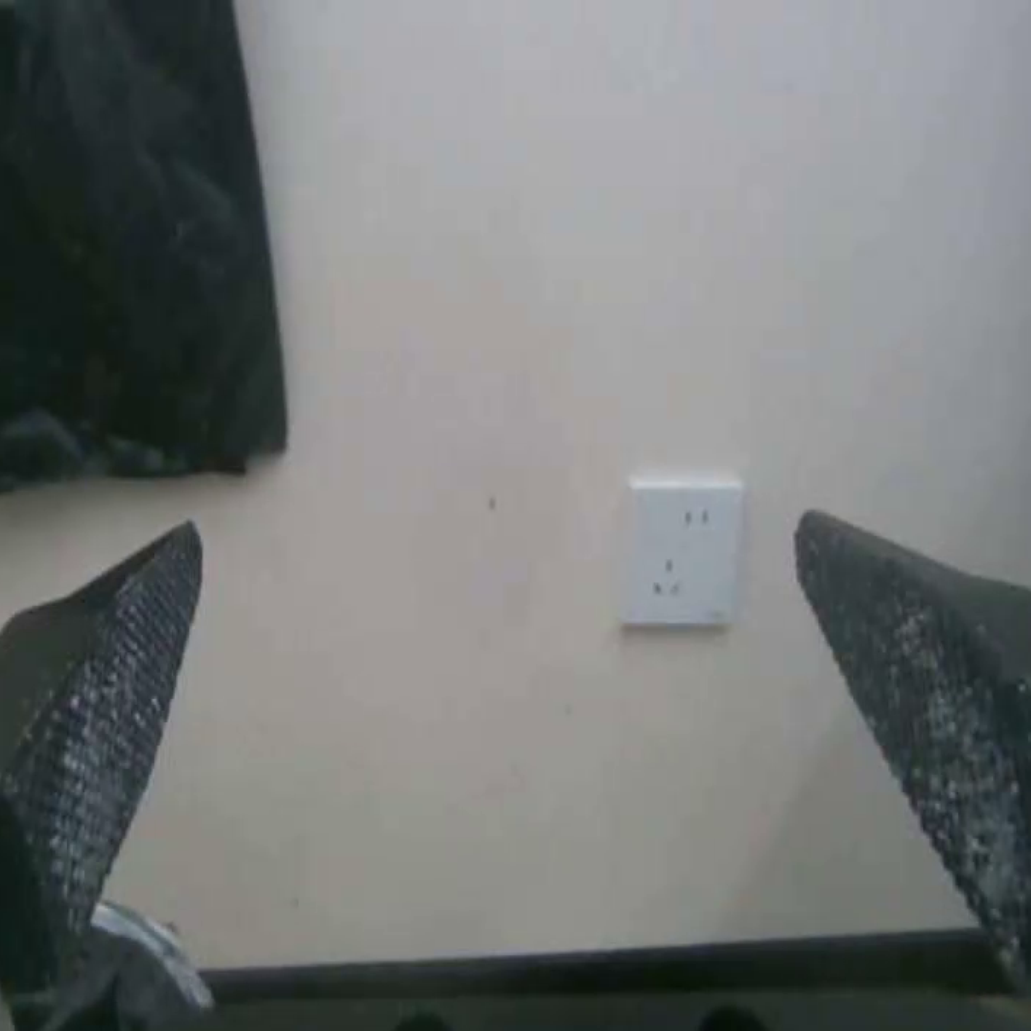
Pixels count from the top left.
Please work out how wide the wall socket at 683,549 is. Give it in cm. Just the number.
Answer: 10.2
